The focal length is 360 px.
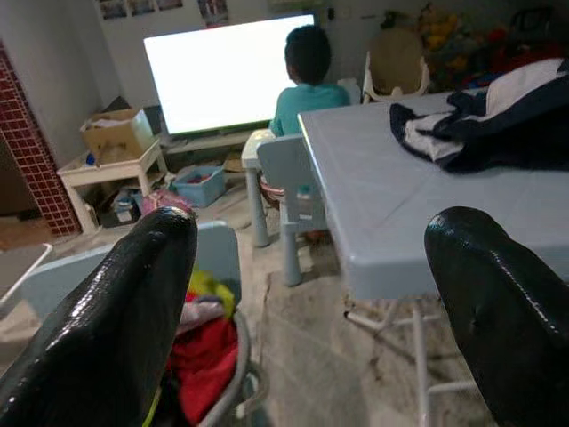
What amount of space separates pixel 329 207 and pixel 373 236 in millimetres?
92

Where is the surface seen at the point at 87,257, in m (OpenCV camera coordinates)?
(-0.357, 0.080, 0.641)

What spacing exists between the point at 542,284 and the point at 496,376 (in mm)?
22

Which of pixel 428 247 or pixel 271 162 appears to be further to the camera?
pixel 271 162

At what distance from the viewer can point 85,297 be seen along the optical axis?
6.1cm

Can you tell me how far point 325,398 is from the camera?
3.316 ft

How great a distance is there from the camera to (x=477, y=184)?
42.2cm

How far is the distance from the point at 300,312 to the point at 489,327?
4.257 feet

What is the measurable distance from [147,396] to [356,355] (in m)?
1.16

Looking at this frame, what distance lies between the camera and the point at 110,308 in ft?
0.20

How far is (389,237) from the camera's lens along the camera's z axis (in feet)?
1.12

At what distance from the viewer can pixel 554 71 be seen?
0.45 meters

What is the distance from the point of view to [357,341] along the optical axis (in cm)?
118.0

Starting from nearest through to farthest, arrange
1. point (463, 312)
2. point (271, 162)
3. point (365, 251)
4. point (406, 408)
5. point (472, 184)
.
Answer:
1. point (463, 312)
2. point (365, 251)
3. point (472, 184)
4. point (406, 408)
5. point (271, 162)

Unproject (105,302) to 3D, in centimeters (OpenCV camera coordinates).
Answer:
(-3.1, 1.5, 6.1)

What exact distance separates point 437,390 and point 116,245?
3.185 feet

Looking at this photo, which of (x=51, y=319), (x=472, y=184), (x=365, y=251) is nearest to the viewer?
(x=51, y=319)

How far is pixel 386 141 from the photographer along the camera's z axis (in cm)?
63.1

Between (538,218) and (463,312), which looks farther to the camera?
(538,218)

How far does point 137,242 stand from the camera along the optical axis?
0.07 metres

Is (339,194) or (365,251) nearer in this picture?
(365,251)

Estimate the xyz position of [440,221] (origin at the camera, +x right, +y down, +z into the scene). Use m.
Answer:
(0.041, 0.002, 0.098)

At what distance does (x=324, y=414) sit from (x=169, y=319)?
1038 millimetres
